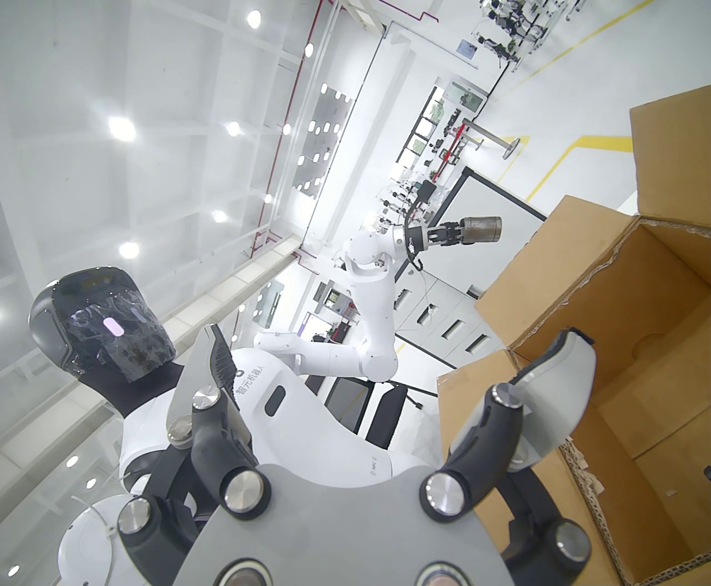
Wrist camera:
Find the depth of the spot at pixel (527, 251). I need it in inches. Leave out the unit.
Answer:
17.7
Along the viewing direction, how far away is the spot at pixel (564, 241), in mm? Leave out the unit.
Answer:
389
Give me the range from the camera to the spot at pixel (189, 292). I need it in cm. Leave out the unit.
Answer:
488.0
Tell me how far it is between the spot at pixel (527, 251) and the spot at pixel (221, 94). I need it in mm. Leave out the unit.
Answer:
4734
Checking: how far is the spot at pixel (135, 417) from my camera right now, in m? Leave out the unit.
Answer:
0.411
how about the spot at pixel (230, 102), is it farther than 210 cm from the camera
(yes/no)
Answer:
yes
